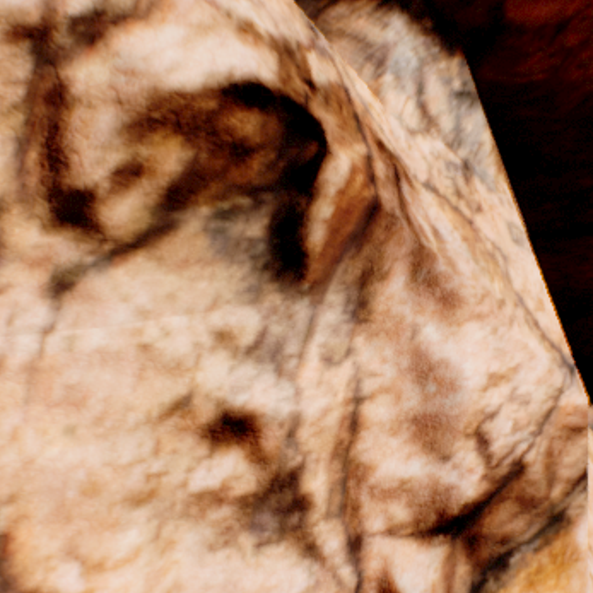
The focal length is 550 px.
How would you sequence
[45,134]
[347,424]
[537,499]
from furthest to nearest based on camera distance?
[537,499] → [347,424] → [45,134]

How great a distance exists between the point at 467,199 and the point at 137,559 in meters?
4.40

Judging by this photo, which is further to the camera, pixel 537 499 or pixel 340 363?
pixel 537 499

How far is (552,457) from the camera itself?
530cm

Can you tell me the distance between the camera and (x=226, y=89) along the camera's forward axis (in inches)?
148

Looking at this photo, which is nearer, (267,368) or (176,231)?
(176,231)

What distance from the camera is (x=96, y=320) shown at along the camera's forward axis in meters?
4.07

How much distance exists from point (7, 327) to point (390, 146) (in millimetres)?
3458

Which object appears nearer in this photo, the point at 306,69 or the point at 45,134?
the point at 45,134

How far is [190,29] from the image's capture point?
3763 mm

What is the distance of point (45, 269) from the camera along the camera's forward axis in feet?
12.6

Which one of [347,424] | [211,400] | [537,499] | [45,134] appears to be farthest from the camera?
[537,499]

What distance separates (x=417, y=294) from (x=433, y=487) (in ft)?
6.08

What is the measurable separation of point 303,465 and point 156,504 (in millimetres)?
1189

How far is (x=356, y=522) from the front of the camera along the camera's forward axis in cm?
476

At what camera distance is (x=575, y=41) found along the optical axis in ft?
18.3

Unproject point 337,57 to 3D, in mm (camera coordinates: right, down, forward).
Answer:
(412, -2130, 5157)

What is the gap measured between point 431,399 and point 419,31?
361cm

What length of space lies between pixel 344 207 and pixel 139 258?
1.52 m

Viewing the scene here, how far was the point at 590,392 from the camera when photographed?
29.3 ft

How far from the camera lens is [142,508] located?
13.8 ft

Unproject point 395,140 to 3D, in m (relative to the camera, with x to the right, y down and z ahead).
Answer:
(0.99, -1.48, 5.37)

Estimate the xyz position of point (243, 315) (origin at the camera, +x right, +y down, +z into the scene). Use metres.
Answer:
(-0.38, 0.17, 4.37)
